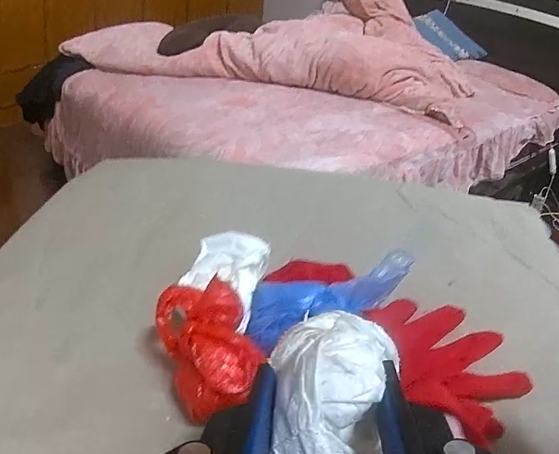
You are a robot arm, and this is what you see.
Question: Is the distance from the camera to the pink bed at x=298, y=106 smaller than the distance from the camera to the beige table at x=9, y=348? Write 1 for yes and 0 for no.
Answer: 0

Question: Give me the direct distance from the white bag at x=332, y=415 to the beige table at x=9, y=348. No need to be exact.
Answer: 10 inches

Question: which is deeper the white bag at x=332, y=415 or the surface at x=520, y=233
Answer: the surface at x=520, y=233

